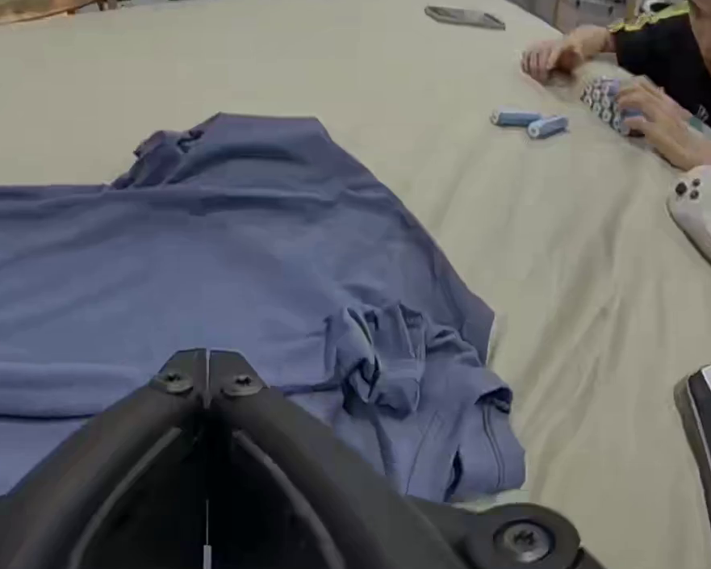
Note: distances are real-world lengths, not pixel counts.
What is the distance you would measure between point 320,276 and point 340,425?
0.11 m

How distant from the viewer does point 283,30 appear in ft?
2.13

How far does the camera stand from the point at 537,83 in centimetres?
60.2

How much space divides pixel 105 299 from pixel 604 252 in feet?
1.29

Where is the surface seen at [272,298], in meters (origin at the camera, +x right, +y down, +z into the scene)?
(-0.055, 0.010, 0.307)

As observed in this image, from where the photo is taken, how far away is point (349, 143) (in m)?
0.44

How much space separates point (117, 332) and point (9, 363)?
7.4cm

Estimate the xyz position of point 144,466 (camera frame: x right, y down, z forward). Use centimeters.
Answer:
(-3.6, 3.7, 7.9)

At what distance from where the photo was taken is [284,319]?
29.7 centimetres

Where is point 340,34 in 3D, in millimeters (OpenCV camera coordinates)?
(-6, -387, 653)

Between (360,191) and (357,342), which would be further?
(360,191)

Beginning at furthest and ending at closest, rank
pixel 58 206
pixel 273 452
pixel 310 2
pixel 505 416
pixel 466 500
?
1. pixel 310 2
2. pixel 58 206
3. pixel 505 416
4. pixel 466 500
5. pixel 273 452

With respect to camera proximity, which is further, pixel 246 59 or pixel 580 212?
pixel 246 59

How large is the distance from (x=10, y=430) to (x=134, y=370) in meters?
0.08

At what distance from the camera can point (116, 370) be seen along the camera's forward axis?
249 mm

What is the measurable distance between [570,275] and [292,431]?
32.2 centimetres

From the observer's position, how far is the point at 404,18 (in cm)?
73.8

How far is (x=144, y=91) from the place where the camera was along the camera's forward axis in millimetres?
470

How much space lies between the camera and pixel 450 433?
0.25 meters

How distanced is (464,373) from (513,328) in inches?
2.49

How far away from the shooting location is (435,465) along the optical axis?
23.2 centimetres

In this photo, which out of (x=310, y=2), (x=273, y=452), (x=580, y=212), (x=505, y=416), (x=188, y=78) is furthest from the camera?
(x=310, y=2)

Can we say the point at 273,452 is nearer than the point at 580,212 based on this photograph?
Yes
